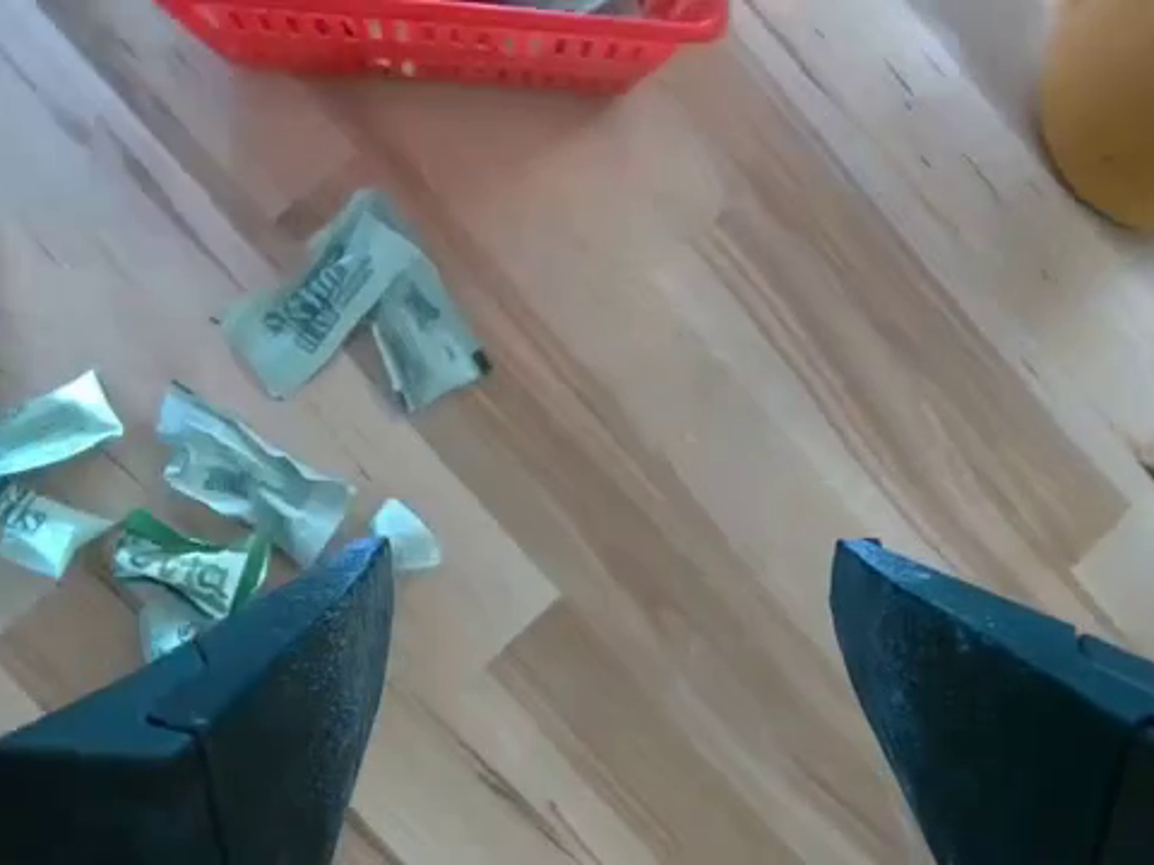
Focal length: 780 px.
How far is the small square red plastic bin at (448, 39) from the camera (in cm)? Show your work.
Real size ≈ 13.1 cm
Edge pixels: (210, 45), (679, 45)
Size in the image = 679 - 210 = 469 px
Depth = focal length * real size / size in the image = 780 * 13.1 / 469 = 21.8 cm
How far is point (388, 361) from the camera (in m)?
0.236
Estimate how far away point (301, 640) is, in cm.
7.6
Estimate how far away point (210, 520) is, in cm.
22.9
